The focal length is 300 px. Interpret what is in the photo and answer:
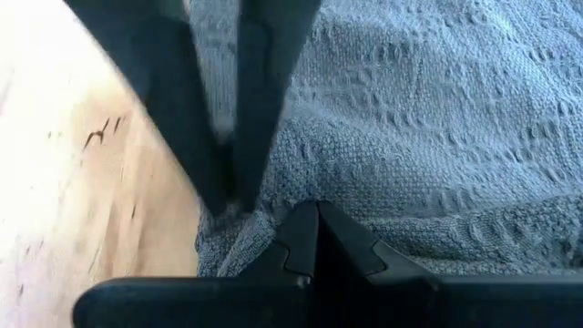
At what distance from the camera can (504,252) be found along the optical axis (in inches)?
4.34

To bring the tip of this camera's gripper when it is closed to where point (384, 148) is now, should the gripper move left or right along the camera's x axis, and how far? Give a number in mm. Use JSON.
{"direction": "right", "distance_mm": 27}

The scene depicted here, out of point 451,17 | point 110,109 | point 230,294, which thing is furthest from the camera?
point 451,17

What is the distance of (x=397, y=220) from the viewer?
110 millimetres

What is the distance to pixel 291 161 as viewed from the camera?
0.110 metres

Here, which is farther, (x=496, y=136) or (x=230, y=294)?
(x=496, y=136)

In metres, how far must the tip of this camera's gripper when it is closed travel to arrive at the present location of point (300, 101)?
0.049

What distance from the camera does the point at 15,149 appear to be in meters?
0.091

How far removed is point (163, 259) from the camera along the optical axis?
9.1 centimetres

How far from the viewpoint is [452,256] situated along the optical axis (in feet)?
0.353

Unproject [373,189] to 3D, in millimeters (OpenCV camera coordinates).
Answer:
(31, 9, 111)

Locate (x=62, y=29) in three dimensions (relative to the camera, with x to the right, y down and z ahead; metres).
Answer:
(-0.082, -0.048, 0.104)

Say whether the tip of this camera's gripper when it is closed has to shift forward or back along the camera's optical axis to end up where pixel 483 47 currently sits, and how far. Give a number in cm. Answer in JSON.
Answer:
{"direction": "forward", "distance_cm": 3.2}

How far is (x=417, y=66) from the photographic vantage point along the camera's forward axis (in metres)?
0.134

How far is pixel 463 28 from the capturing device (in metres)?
0.143

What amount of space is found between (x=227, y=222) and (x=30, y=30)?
0.317ft

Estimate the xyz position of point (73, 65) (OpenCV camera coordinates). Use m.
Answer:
(-0.076, -0.035, 0.101)

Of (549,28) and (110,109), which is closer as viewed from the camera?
(110,109)

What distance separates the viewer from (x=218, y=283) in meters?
0.034

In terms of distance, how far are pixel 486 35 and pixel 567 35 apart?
0.047 meters

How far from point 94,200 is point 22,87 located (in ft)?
0.150

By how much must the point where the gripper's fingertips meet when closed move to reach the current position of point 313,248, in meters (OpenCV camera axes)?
(-0.005, 0.001, -0.040)

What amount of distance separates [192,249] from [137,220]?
0.019 meters

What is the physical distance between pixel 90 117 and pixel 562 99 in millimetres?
195

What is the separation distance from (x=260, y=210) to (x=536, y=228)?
0.348ft

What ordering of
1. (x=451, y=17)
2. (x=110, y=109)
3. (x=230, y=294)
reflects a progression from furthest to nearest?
(x=451, y=17) > (x=110, y=109) > (x=230, y=294)
